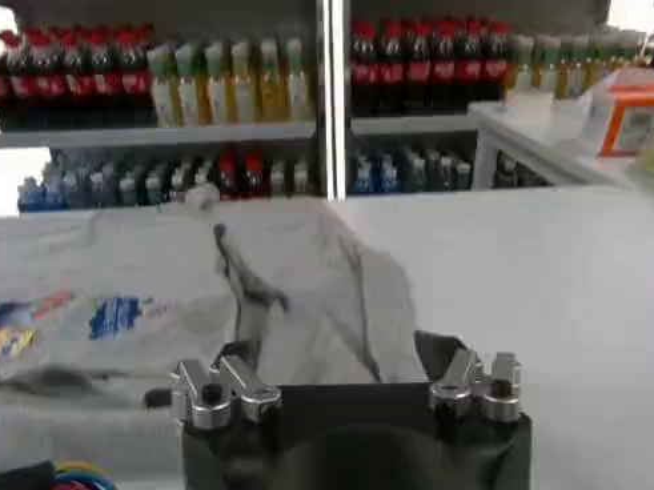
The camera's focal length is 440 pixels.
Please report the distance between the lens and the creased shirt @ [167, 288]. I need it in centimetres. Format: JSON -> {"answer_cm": 35.8}
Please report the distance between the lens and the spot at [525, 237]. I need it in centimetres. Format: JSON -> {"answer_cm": 43.1}
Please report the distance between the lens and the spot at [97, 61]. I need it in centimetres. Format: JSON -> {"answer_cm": 113.7}
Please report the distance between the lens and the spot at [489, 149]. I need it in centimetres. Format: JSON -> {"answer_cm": 107.8}
